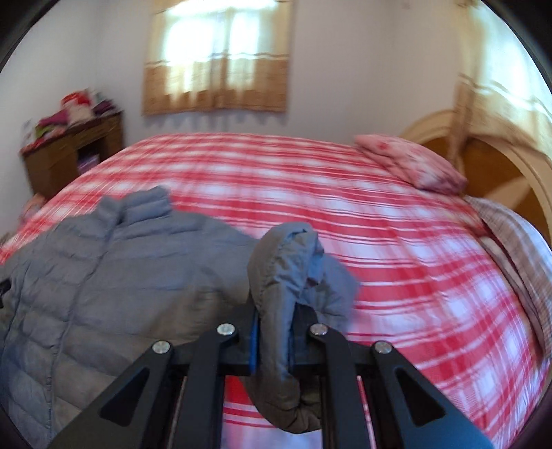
**What's the distance from my viewpoint to pixel (268, 112) (cm)?**
Close to 182.2 cm.

**What's the distance from my viewpoint to pixel (108, 178) (cm)?**
It's roughly 58.1 cm from the lens.

**At what distance from the camera does pixel (420, 233) appear (cm)?**
It's 44.7 cm away.

